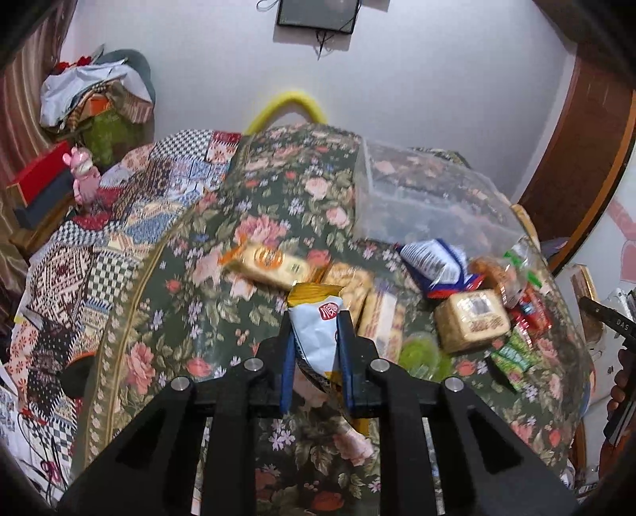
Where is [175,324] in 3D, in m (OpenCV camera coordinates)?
(-0.150, 0.071, 0.216)

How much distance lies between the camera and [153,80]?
2.997ft

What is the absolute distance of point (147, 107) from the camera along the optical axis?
0.912m

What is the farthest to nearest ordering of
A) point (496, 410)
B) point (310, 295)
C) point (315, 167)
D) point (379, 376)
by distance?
point (315, 167) > point (496, 410) > point (310, 295) > point (379, 376)

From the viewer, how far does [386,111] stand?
128.1 cm

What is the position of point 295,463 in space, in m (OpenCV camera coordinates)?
(-0.019, 0.167, 0.144)

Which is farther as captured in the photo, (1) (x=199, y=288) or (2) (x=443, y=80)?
(2) (x=443, y=80)

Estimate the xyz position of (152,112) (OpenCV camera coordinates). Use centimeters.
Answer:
(-101.7, -88.4, 104.5)

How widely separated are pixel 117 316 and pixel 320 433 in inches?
10.26

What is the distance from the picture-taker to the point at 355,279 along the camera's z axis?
238mm

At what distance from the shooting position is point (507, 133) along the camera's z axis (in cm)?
132.4

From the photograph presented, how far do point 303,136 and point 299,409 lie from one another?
557 millimetres

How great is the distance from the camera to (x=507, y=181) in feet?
5.521

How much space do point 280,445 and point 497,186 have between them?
95.48 inches

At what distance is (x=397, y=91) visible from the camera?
117.6 centimetres

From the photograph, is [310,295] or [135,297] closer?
[310,295]

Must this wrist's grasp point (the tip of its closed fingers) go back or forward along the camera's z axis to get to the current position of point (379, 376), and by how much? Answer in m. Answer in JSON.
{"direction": "back", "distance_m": 0.059}

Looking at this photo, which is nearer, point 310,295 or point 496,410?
point 310,295

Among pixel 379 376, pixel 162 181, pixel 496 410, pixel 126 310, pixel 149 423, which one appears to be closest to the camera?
pixel 149 423

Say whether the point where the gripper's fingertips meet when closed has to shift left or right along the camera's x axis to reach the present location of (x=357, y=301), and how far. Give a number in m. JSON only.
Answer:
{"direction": "right", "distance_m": 0.036}

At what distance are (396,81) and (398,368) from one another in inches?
61.86

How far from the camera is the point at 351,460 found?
14.2 cm

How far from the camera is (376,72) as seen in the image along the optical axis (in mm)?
1088

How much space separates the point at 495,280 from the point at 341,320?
227mm

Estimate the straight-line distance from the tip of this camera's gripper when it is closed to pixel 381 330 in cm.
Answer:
8.7

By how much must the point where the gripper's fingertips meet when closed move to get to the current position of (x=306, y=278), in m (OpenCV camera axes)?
(-0.012, -0.013, 0.111)

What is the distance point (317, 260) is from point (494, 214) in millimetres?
311
